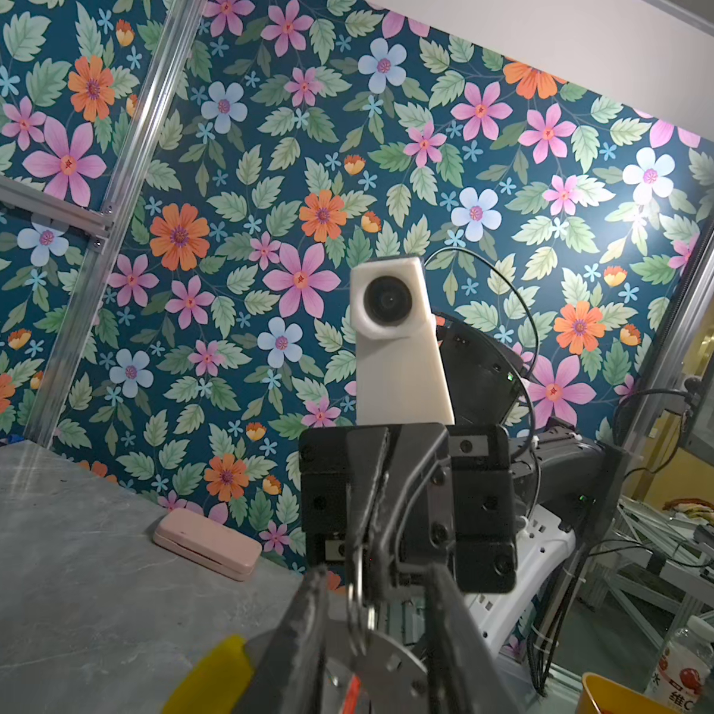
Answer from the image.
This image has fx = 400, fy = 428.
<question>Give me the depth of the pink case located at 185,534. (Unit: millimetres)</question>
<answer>639 mm</answer>
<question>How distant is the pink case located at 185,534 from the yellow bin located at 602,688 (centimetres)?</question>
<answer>72.6 cm</answer>
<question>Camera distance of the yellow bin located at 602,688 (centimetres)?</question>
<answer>66.3 cm</answer>
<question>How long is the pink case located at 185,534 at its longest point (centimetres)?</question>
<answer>16.3 cm</answer>
